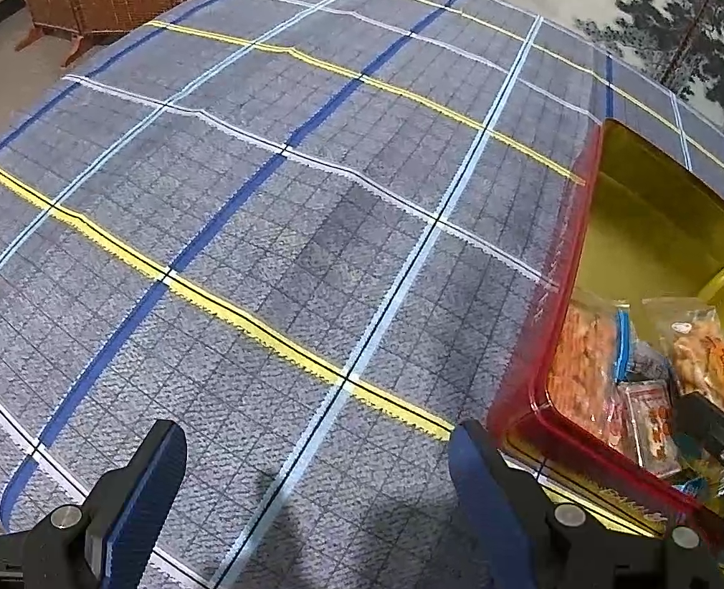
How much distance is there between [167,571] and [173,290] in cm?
13.1

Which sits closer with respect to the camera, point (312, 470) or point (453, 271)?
point (312, 470)

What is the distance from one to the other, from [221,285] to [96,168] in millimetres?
129

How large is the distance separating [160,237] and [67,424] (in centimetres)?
10.9

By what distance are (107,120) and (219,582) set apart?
11.78 inches

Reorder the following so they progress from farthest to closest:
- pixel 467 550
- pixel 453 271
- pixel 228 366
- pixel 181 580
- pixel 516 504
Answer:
pixel 453 271
pixel 228 366
pixel 467 550
pixel 181 580
pixel 516 504

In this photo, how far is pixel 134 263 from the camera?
208 millimetres

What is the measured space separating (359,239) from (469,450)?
15.0 centimetres

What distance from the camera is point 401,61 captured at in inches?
13.37

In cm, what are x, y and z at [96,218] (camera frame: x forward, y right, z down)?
(21.8, -15.1, -4.6)

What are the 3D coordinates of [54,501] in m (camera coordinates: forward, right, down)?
(0.142, -0.132, 0.090)

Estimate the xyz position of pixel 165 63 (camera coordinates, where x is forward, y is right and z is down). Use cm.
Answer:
(30.3, -15.8, -19.4)

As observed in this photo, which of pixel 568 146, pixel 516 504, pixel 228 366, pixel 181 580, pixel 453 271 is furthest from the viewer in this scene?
pixel 568 146

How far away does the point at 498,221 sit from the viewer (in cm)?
25.6

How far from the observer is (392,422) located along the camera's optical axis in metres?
0.19

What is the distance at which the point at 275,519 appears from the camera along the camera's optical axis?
0.16m

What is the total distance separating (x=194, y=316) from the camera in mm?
198

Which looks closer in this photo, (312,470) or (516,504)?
(516,504)

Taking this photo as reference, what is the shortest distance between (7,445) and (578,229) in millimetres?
293

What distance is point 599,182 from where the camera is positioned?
296 mm

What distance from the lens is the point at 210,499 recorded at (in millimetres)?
158

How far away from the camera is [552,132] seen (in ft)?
1.05

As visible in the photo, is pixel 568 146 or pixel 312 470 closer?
pixel 312 470
